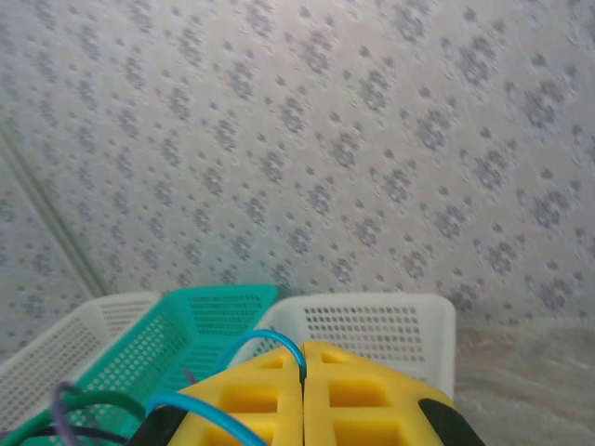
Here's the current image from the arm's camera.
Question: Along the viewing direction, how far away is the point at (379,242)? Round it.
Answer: 55 cm from the camera.

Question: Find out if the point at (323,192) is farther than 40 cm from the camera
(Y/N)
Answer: Y

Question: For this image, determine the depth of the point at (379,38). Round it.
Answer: I'd estimate 42 cm.

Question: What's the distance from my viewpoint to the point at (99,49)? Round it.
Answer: Approximately 56 cm.

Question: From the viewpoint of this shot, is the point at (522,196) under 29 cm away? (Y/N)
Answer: N

